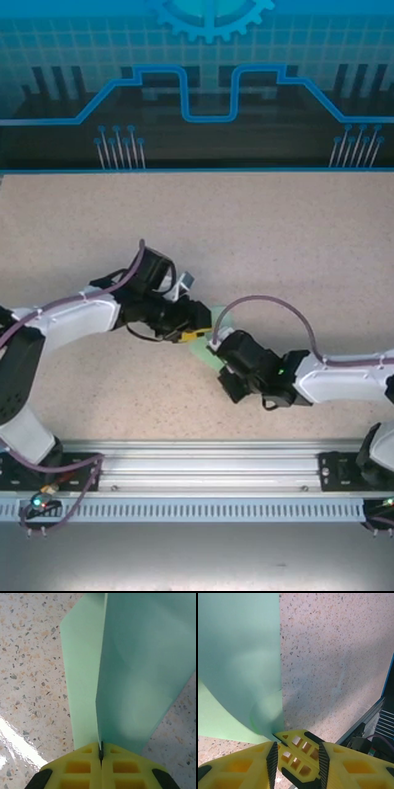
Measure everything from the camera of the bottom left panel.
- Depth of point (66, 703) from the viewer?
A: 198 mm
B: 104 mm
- B
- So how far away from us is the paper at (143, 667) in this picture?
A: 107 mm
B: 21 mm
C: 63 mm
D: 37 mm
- A
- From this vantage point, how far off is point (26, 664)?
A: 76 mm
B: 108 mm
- B
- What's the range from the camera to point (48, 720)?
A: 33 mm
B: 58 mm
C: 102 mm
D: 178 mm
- C
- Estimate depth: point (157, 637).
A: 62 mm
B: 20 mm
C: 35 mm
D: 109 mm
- D
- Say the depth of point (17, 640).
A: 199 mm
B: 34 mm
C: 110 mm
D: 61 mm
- C
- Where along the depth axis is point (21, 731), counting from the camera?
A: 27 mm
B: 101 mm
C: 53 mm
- B
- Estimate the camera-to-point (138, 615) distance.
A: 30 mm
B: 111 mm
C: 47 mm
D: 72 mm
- B
